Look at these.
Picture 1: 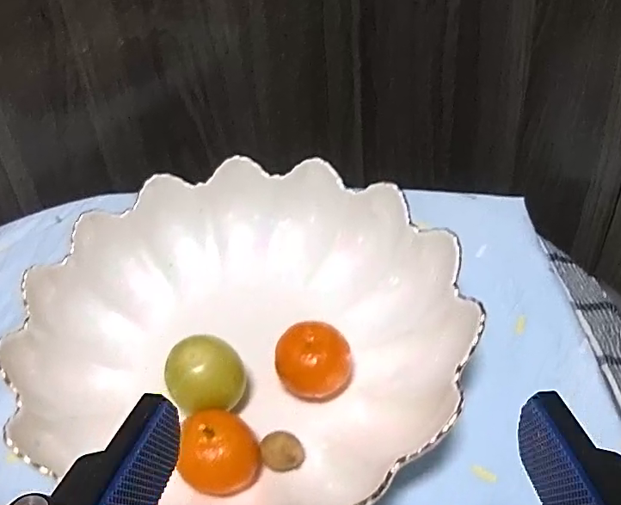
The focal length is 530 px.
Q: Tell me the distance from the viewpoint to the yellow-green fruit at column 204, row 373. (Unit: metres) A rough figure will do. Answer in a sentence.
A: The yellow-green fruit at column 204, row 373 lies at roughly 0.29 m from the camera.
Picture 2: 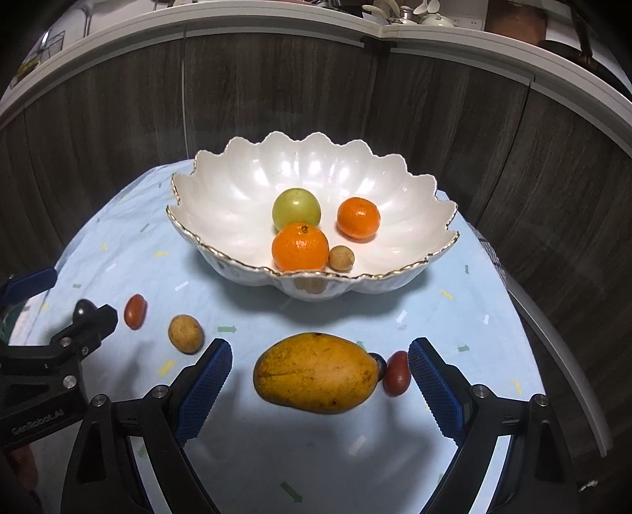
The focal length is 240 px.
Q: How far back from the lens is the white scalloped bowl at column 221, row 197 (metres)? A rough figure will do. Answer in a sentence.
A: From the lens, the white scalloped bowl at column 221, row 197 is about 0.26 m away.
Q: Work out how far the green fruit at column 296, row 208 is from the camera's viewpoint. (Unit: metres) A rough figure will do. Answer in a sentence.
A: Looking through the camera, the green fruit at column 296, row 208 is about 0.22 m away.
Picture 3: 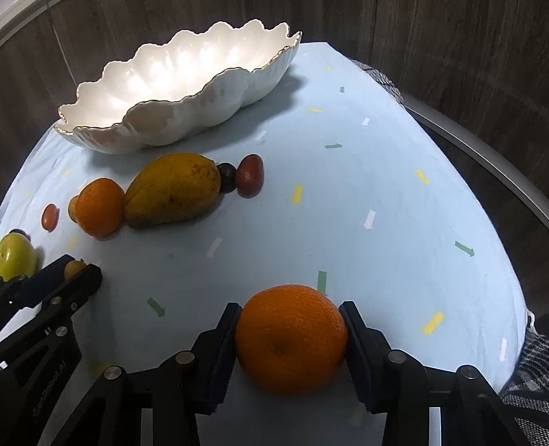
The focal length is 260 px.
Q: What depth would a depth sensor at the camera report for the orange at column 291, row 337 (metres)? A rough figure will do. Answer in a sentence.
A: The estimated depth of the orange at column 291, row 337 from the camera is 0.08 m.
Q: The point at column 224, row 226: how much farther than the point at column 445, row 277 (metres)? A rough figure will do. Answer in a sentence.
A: The front-to-back separation from the point at column 445, row 277 back to the point at column 224, row 226 is 0.04 m.
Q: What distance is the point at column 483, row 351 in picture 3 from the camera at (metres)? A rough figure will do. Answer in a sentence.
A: The distance from the camera to the point at column 483, row 351 in picture 3 is 0.09 m.
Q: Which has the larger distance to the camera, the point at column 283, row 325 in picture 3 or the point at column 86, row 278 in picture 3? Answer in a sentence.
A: Of the point at column 283, row 325 in picture 3 and the point at column 86, row 278 in picture 3, the camera is farther from the point at column 86, row 278 in picture 3.
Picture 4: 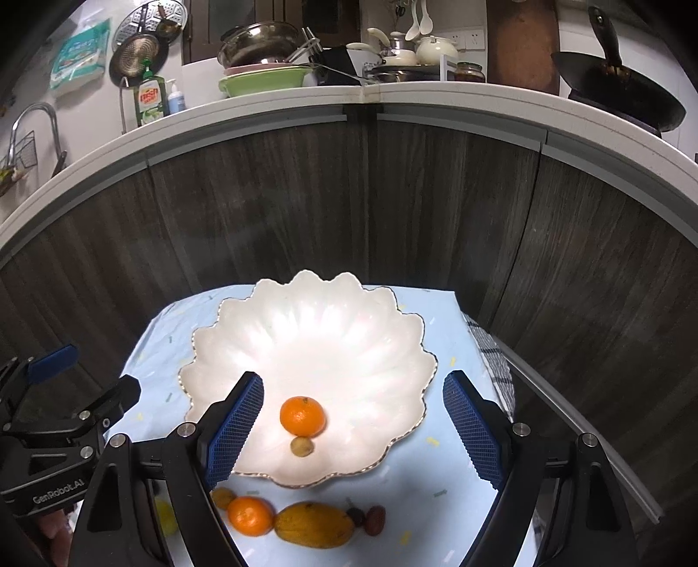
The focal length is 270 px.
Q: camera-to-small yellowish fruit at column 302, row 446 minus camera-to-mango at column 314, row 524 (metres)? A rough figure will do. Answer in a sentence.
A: Measured from the camera, the small yellowish fruit at column 302, row 446 sits behind the mango at column 314, row 524 by 0.07 m.
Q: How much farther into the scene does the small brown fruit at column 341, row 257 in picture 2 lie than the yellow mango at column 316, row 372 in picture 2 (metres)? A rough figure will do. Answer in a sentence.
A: Relative to the yellow mango at column 316, row 372 in picture 2, the small brown fruit at column 341, row 257 in picture 2 is further back by 0.08 m.
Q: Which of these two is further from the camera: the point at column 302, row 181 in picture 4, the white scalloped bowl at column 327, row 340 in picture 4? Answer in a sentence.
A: Between the point at column 302, row 181 in picture 4 and the white scalloped bowl at column 327, row 340 in picture 4, the one lying at greater depth is the point at column 302, row 181 in picture 4.
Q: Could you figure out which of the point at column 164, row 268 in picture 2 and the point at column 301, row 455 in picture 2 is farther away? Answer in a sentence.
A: Between the point at column 164, row 268 in picture 2 and the point at column 301, row 455 in picture 2, the one lying at greater depth is the point at column 164, row 268 in picture 2.
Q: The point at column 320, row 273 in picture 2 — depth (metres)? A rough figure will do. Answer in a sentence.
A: The range from the camera to the point at column 320, row 273 in picture 2 is 0.13 m.
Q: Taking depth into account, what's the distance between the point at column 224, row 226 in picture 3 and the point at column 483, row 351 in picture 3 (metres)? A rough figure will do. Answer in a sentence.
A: The distance from the point at column 224, row 226 in picture 3 to the point at column 483, row 351 in picture 3 is 0.18 m.
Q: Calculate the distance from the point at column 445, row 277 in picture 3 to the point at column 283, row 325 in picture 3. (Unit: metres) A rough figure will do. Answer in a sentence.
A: The Euclidean distance from the point at column 445, row 277 in picture 3 to the point at column 283, row 325 in picture 3 measures 0.10 m.
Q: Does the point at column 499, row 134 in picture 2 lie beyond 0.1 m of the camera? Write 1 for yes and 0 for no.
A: 1
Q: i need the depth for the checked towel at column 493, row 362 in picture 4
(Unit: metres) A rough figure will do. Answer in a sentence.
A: The depth of the checked towel at column 493, row 362 in picture 4 is 0.33 m.
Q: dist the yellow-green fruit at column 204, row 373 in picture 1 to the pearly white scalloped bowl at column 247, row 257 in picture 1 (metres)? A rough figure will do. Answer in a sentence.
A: Between the yellow-green fruit at column 204, row 373 in picture 1 and the pearly white scalloped bowl at column 247, row 257 in picture 1, the distance is 0.13 m.
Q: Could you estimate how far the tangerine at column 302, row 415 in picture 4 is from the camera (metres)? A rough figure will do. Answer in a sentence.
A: The tangerine at column 302, row 415 in picture 4 has a depth from the camera of 0.25 m.
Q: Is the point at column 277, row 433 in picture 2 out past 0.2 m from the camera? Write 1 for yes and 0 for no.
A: 0
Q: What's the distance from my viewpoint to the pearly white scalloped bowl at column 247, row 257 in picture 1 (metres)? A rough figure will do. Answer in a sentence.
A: Along the camera's viewing axis, the pearly white scalloped bowl at column 247, row 257 in picture 1 is 0.40 m out.
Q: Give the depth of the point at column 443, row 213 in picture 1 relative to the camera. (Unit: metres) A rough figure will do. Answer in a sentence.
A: The estimated depth of the point at column 443, row 213 in picture 1 from the camera is 0.44 m.
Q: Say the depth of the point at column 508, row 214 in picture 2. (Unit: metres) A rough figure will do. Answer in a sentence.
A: The picture puts the point at column 508, row 214 in picture 2 at a depth of 0.31 m.
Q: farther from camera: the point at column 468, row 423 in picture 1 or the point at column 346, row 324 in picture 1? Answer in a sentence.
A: Of the pair the point at column 468, row 423 in picture 1 and the point at column 346, row 324 in picture 1, the one farther out is the point at column 346, row 324 in picture 1.
